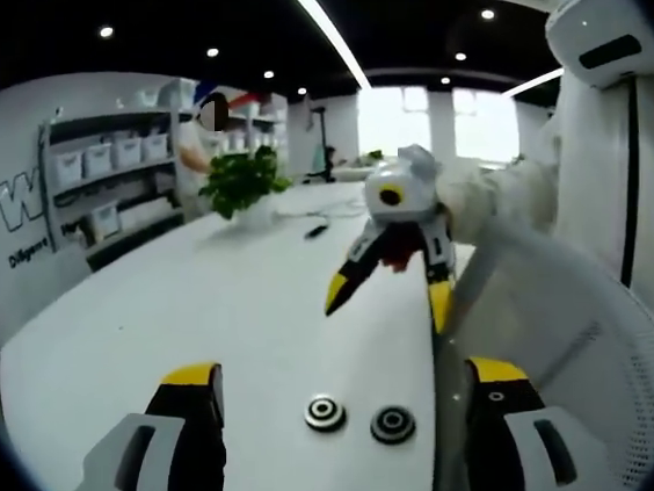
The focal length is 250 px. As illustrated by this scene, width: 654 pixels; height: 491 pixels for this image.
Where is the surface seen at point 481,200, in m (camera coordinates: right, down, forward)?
(0.213, -0.064, 0.289)

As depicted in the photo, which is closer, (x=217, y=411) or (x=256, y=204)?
(x=217, y=411)

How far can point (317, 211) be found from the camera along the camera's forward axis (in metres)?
1.079

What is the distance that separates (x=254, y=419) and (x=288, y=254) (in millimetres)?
473

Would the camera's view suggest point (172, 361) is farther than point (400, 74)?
No

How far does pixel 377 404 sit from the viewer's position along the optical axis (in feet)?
0.753

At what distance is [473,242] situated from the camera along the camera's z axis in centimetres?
30.7

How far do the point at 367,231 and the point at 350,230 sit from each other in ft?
1.675

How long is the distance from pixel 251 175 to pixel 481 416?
873 millimetres

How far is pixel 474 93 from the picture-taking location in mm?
3538

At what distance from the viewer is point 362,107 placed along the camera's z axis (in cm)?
428.5

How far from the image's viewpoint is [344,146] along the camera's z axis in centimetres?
452.5

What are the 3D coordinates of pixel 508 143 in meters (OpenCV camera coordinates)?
(3.562, -2.064, 3.617)

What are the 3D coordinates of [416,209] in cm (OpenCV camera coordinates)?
(9.2, -3.7, 24.1)

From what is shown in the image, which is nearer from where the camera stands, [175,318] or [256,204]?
[175,318]

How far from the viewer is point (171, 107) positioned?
5.921 ft

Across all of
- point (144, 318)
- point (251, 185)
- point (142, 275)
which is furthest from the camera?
point (251, 185)

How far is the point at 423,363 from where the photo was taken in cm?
27.3

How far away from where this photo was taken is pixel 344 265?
279 millimetres

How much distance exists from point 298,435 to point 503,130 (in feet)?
17.894

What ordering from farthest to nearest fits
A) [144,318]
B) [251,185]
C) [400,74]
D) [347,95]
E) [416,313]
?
[347,95], [400,74], [251,185], [144,318], [416,313]

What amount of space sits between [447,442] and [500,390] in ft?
0.646

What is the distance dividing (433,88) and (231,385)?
5284mm
